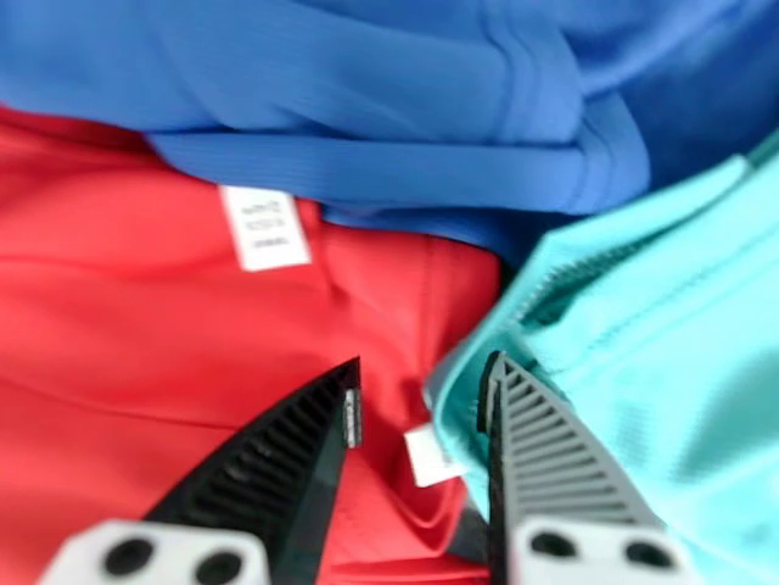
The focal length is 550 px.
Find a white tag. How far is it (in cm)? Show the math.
Position in the image: (265, 228)
Opposite edges: (256, 189), (277, 268)
Span in pixels = sqrt((277 - 256)^2 + (268 - 189)^2) = 82 px
True span: about 1.6 cm
Depth = focal length * true span / span in pixels = 550 * 1.6 / 82 = 10.7 cm
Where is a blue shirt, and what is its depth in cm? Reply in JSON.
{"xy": [365, 98], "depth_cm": 9.7}
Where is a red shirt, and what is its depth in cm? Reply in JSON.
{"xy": [158, 365], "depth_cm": 12.4}
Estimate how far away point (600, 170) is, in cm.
10.8
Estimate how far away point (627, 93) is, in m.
0.128
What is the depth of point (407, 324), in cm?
12.6
